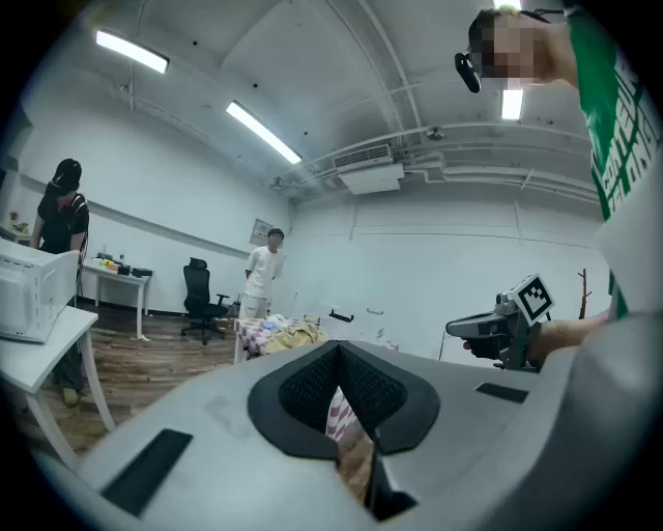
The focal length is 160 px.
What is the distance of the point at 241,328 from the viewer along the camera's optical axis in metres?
1.006

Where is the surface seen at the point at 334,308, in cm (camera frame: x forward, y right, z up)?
(103.1, -0.2, -29.3)

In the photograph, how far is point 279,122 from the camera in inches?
73.17

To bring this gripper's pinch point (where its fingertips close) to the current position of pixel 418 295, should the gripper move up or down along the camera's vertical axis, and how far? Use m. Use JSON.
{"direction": "down", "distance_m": 0.354}

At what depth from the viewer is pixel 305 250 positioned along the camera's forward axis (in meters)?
3.338

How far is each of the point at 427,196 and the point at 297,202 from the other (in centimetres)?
291.5

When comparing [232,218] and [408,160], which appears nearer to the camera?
[408,160]

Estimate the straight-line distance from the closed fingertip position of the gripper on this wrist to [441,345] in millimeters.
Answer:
2094

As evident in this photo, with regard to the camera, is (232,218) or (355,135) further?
(232,218)

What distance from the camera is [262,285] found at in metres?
1.856

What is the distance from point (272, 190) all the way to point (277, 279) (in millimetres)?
2111

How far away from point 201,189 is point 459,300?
429.0 centimetres

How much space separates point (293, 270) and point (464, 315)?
3160 millimetres

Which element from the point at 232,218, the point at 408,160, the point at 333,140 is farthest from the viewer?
the point at 232,218

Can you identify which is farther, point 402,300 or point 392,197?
point 392,197

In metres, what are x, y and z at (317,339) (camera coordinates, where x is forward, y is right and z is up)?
(0.856, -0.098, -0.434)

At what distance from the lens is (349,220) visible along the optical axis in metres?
2.861

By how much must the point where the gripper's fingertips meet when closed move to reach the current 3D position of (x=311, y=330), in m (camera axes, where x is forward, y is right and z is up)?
(0.817, -0.152, -0.353)

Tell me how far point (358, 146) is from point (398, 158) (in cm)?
65.2

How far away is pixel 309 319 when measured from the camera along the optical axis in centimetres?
153.6

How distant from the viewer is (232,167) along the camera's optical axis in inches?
96.05

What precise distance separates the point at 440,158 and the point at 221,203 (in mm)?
3575

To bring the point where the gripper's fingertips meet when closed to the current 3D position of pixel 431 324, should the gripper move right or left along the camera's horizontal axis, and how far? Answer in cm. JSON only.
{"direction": "right", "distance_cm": 124.9}

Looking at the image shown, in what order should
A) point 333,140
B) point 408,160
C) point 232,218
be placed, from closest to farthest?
point 408,160, point 333,140, point 232,218

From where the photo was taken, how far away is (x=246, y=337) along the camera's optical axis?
953 millimetres

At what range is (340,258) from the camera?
2.795m

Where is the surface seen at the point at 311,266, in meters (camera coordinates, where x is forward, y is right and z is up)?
(3.135, -0.466, -0.021)
